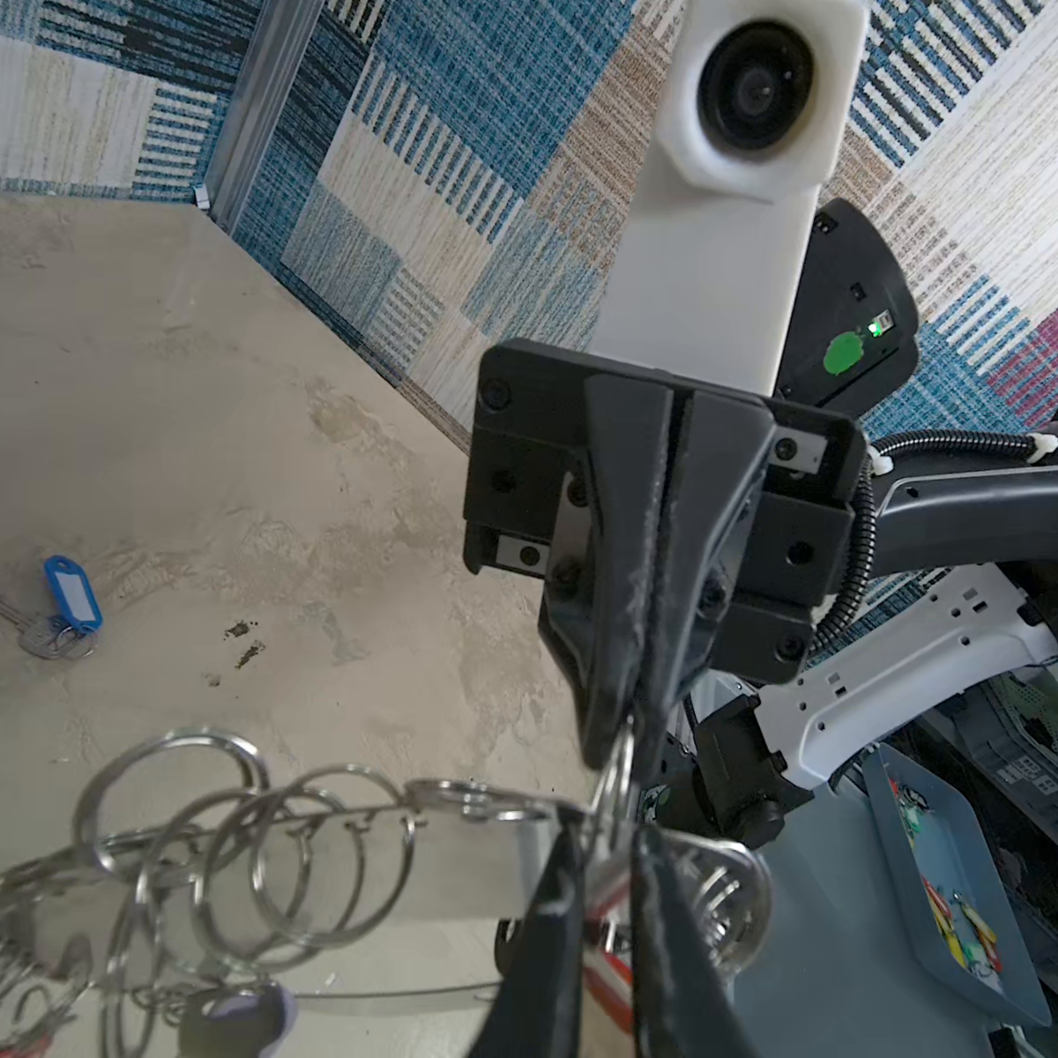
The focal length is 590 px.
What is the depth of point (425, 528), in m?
0.584
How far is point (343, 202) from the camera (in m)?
0.703
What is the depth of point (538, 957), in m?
0.066
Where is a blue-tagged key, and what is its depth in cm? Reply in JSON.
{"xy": [67, 582], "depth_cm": 33.7}
